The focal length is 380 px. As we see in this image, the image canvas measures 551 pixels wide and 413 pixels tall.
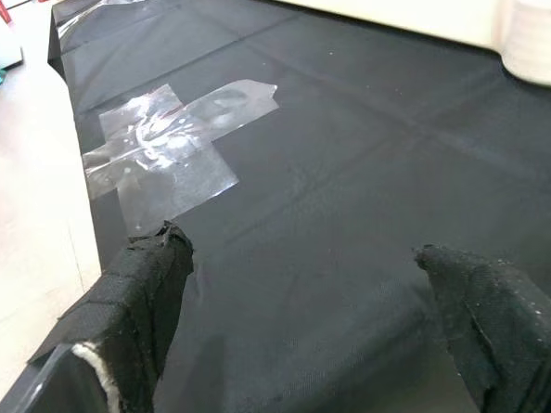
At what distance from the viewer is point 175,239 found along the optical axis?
96 mm

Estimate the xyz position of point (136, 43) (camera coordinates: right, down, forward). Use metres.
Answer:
(-0.156, -0.184, 0.426)

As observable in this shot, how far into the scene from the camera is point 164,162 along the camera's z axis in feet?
0.788

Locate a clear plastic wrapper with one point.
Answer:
(172,149)

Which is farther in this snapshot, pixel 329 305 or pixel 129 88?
pixel 129 88

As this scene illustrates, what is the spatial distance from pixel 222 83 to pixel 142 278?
0.254 metres

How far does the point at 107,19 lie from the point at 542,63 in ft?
1.761

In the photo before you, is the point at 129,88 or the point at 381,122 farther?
the point at 129,88

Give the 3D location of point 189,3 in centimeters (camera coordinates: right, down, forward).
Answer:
(-10.9, -25.7, 47.7)

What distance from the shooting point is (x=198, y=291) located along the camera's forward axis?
163 millimetres

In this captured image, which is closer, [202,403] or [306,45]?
[202,403]

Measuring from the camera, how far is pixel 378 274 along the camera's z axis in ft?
0.486

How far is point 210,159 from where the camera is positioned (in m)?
0.230

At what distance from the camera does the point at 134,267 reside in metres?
0.076

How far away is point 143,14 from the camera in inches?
19.56

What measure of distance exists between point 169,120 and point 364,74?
143mm

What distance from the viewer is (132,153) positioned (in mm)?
259

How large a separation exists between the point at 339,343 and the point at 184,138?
17.5 centimetres
